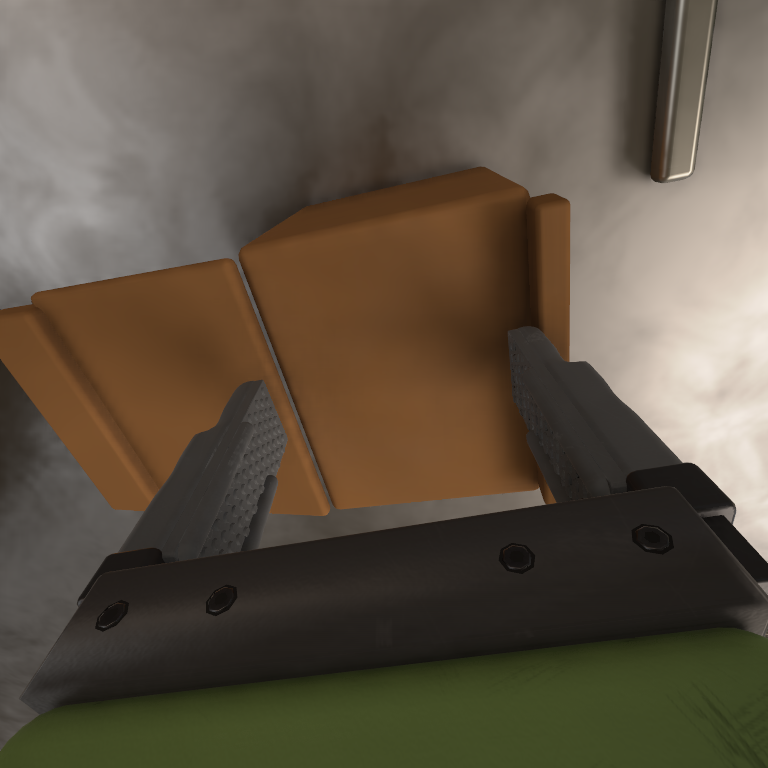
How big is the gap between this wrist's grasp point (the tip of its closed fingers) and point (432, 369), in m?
0.020

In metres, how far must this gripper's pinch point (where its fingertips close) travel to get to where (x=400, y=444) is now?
0.038

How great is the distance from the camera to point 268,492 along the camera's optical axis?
132 millimetres

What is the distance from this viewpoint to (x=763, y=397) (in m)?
0.268

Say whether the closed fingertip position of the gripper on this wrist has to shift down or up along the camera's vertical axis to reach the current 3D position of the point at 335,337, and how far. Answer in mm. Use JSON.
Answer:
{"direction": "up", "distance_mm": 19}

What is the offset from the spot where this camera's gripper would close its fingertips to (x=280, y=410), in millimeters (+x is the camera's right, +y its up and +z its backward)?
(-45, -9, -18)

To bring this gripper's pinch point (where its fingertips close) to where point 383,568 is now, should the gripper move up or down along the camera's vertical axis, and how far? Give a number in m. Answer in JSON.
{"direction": "down", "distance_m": 0.025}

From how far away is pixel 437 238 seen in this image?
137 mm

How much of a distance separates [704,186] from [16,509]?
0.564 m

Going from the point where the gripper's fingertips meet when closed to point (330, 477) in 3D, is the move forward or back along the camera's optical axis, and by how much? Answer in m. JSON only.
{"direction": "forward", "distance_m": 0.041}

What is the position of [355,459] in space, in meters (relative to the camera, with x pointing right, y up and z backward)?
(-0.013, -0.034, -0.188)

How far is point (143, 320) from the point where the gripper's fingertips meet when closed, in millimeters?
100

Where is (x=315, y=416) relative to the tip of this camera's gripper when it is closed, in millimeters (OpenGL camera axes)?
(-31, -12, -24)

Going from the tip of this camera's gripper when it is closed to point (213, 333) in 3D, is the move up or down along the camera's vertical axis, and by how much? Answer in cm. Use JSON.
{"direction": "up", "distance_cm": 2.1}

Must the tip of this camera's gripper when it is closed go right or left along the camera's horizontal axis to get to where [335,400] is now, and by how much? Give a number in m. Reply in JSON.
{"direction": "left", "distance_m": 0.022}

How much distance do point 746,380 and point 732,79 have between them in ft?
0.556

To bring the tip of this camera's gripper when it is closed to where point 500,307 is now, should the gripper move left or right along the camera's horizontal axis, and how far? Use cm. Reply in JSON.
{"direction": "right", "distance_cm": 3.9}

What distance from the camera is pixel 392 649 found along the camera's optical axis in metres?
0.051

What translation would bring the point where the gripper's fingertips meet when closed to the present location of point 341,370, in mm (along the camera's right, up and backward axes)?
(-19, 7, -11)

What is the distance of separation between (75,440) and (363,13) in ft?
0.789
